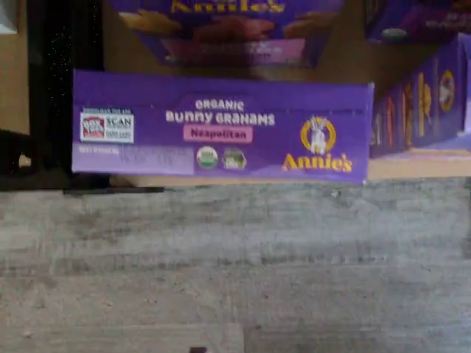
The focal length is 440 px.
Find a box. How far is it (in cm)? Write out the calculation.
Location: (187, 32)
Opposite edges: (137, 33), (329, 33)
Size in pixels = 329 − 137 = 192 px
Actual size ≈ 13.1 cm
Depth = focal length × actual size / size in pixels = 440 × 13.1 / 192 = 30.0 cm
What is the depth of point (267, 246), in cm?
47.1
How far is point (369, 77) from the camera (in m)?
0.39
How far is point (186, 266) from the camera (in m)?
0.48
